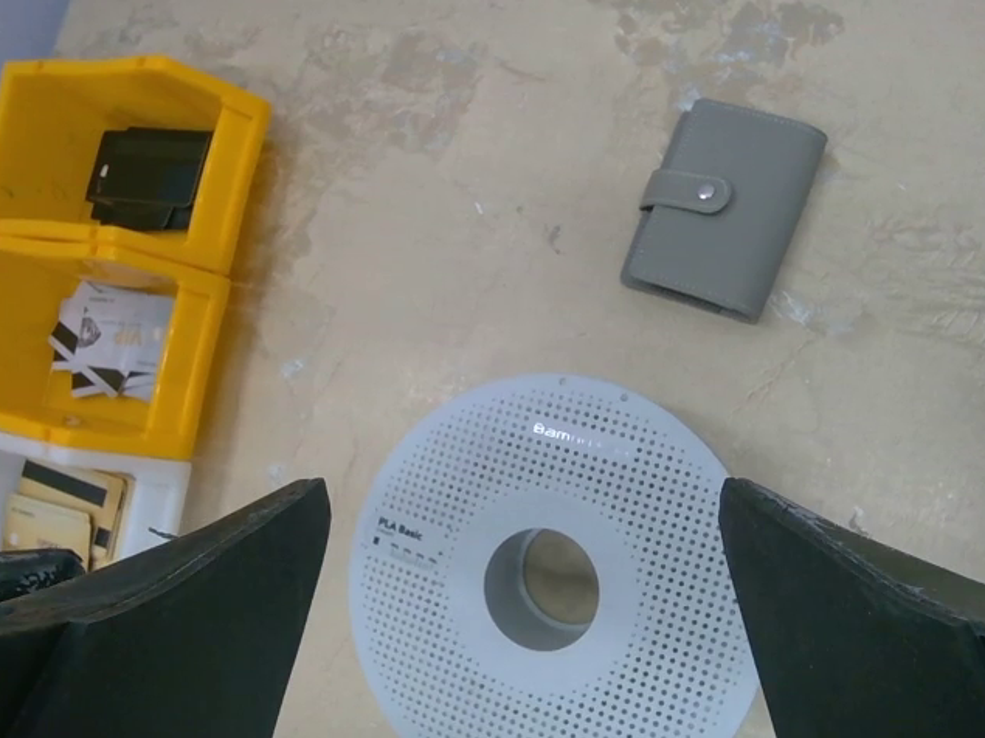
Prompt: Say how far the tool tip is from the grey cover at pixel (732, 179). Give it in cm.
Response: 26.3 cm

